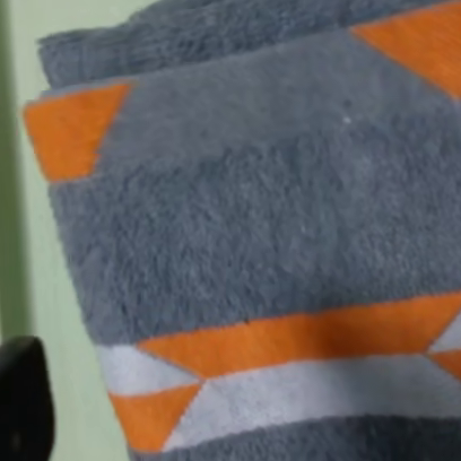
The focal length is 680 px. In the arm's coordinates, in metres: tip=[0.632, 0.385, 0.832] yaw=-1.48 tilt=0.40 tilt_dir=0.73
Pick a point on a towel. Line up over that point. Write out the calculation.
Towel: at (350, 250)
Where the gripper would land: (361, 307)
Gap right in the image ≈ -0.003 m
Gap up in the image ≈ 0.015 m
Image right, in the arm's axes = (cos(yaw), sin(yaw)) = (cos(-1.48), sin(-1.48)) = (0.091, -0.996)
Image up, in the arm's axes = (-sin(yaw), cos(yaw)) = (0.996, 0.091)
Move = gap right × image right + gap up × image up = -0.003 × (0.091, -0.996) + 0.015 × (0.996, 0.091) = (0.015, 0.004) m
New position = tip + move = (0.632, 0.385) + (0.015, 0.004) = (0.647, 0.389) m
Distance to move = √(0.015² + 0.004²) = 0.016 m
Lined up before the move (within 0.02 m)? 0.016 < 0.02, so yes
